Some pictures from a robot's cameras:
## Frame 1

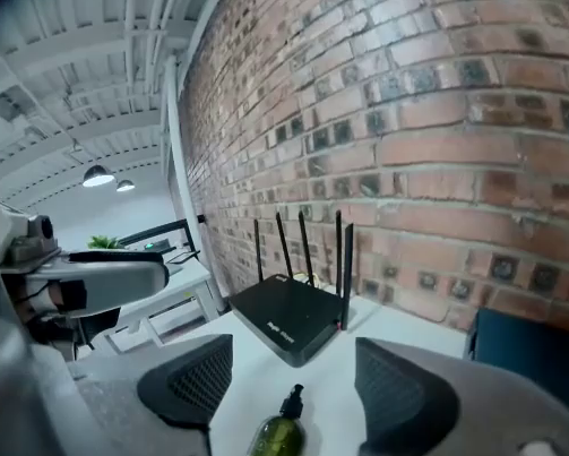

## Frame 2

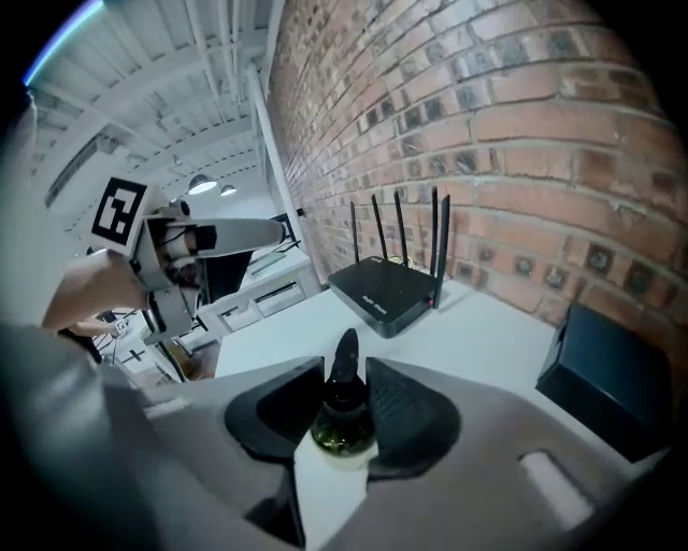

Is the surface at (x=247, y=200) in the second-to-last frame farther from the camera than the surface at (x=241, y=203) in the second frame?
no
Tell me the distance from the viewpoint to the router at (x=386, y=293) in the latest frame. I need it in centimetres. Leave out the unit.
32.2
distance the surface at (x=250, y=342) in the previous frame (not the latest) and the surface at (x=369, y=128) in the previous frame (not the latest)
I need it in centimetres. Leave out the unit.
48.6
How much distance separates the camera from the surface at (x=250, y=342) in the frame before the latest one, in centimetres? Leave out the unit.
29.9
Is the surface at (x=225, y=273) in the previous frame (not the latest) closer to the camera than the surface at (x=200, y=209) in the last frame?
yes
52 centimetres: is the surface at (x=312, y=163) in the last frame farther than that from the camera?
yes
